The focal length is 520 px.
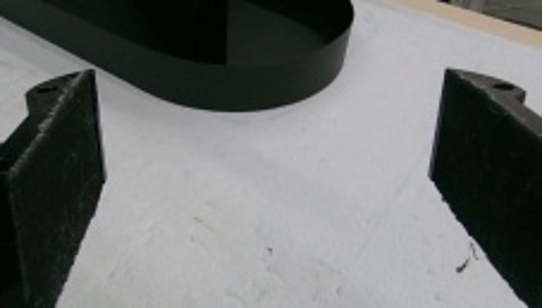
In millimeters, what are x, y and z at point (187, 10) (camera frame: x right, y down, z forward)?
(-49, -83, 295)

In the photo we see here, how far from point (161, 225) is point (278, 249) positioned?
0.165 feet

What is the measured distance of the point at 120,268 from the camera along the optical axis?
0.20 meters

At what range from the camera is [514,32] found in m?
0.40

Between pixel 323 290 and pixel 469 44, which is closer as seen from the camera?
pixel 323 290

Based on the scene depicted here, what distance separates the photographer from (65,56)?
31.2 centimetres

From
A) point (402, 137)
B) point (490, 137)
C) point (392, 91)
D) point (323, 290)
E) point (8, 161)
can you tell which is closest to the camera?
point (8, 161)

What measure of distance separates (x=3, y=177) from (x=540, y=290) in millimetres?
84

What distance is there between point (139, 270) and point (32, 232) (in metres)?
0.13

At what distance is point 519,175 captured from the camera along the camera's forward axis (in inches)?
3.53

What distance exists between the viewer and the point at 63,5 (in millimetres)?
362

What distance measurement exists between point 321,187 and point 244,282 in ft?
0.21

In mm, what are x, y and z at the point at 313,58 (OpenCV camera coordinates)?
(23, -52, 282)

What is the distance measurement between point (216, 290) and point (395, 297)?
0.225 ft

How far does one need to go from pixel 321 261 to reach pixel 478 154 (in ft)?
0.40

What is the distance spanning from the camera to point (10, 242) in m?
0.07

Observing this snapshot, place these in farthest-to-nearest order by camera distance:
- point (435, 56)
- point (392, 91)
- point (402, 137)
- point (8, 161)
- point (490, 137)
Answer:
point (435, 56), point (392, 91), point (402, 137), point (490, 137), point (8, 161)

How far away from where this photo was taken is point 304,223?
0.750 ft

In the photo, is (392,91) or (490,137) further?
(392,91)

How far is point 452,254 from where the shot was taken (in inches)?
8.81

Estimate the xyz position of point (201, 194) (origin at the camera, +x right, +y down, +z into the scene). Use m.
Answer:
(-0.032, 0.018, 0.235)

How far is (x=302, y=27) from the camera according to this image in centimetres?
36.6

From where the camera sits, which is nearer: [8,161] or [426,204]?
[8,161]
